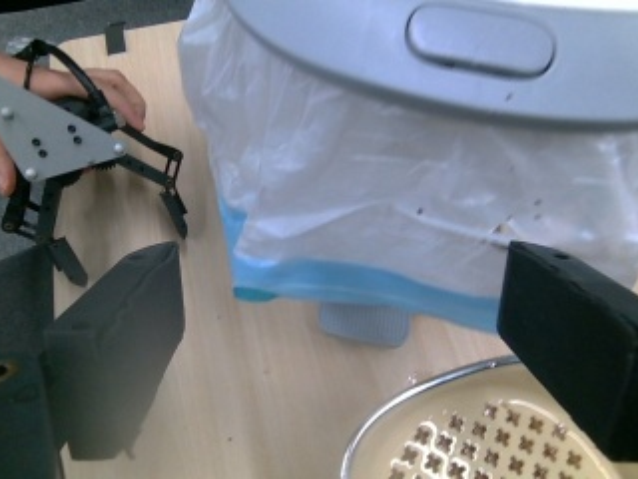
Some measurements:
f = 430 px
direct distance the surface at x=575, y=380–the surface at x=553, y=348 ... 0.007 m.
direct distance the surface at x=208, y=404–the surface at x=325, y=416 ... 0.085 m.
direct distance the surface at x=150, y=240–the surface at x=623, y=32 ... 0.338 m.
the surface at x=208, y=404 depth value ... 0.308 m.
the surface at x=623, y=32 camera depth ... 0.125 m.
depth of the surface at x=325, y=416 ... 0.309 m.
